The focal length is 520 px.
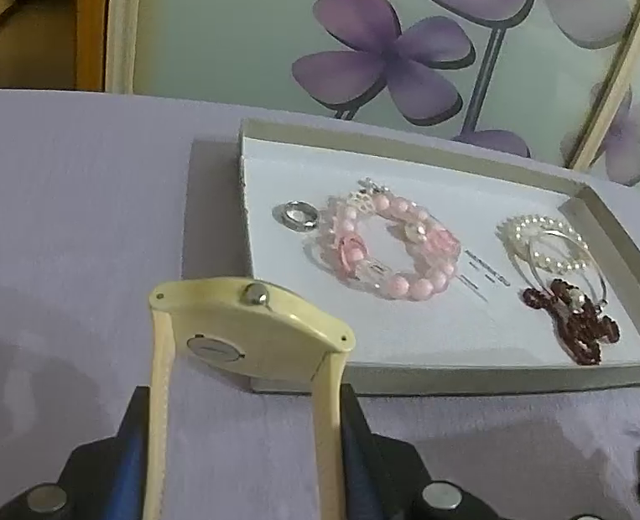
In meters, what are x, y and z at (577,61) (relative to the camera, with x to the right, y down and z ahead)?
(0.453, -0.337, 0.761)

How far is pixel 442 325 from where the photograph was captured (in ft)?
0.859

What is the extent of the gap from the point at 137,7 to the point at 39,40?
7.645ft

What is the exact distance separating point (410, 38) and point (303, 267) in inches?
22.38

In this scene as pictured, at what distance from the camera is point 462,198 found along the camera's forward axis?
1.203 ft

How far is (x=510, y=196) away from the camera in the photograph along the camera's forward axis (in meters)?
0.389

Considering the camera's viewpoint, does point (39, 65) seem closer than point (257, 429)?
No

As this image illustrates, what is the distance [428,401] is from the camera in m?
0.224

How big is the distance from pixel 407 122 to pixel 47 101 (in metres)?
0.590

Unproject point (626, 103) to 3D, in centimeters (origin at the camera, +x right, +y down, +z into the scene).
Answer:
(62.3, -31.0, 86.7)

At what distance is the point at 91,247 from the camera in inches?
9.45

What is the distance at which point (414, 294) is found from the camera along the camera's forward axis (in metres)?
0.269

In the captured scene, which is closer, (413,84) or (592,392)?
(592,392)

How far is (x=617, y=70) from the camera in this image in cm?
77.0

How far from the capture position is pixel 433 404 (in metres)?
0.223

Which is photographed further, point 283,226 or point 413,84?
point 413,84

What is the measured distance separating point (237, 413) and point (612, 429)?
202 mm

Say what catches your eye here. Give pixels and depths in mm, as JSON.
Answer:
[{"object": "tray", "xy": [457, 378], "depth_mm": 214}, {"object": "cream watch", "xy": [247, 340], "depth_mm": 116}]
